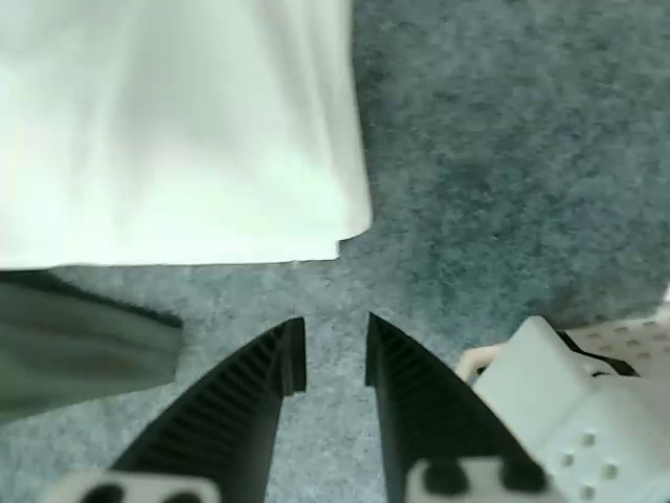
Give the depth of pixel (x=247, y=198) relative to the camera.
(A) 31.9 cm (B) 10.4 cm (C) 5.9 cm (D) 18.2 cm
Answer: (D)
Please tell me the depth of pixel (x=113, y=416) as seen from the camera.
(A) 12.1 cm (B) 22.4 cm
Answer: (B)
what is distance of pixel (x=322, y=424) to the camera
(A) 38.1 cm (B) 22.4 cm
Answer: (B)
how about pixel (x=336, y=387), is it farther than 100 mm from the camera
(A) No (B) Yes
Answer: (B)
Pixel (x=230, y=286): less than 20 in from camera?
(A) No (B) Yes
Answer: (B)
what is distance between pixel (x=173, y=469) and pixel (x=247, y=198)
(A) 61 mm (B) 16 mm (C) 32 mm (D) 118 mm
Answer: (D)
